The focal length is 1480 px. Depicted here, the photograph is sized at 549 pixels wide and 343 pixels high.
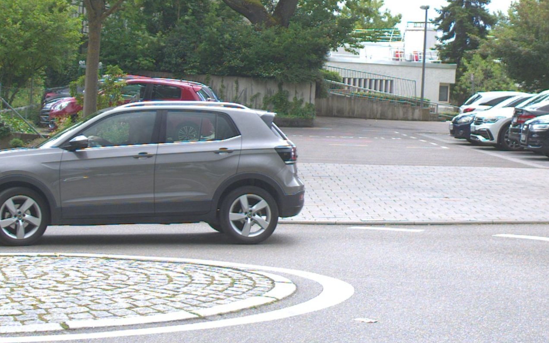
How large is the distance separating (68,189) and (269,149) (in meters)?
2.28

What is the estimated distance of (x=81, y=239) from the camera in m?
17.1

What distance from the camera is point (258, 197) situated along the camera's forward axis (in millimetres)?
16483

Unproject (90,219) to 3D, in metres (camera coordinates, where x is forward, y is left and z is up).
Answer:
(16.22, 2.02, -0.53)

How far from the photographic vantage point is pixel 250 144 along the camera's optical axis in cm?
1647

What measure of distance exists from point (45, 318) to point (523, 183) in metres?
16.3

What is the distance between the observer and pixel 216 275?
41.8 ft

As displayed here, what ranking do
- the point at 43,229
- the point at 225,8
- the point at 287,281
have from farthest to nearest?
the point at 225,8, the point at 43,229, the point at 287,281

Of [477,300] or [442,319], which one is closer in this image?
[442,319]

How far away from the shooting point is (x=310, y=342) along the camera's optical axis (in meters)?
9.49

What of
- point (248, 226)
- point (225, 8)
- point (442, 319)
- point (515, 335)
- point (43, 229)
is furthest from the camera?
point (225, 8)

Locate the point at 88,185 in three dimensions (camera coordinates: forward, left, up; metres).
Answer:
(16.13, 2.03, -0.15)

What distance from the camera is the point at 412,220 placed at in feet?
64.3

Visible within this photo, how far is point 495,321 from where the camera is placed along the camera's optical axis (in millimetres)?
10685

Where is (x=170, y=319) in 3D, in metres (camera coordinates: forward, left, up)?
(10.40, 0.73, -1.03)

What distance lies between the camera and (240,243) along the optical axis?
55.2ft

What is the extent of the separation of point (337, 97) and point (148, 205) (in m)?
40.0

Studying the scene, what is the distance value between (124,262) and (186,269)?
2.78 feet

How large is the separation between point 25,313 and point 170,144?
20.7 ft

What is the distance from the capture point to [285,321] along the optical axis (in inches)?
416

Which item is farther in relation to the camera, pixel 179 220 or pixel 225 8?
pixel 225 8

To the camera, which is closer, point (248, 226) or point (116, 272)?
point (116, 272)

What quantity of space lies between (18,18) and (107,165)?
23.5 metres
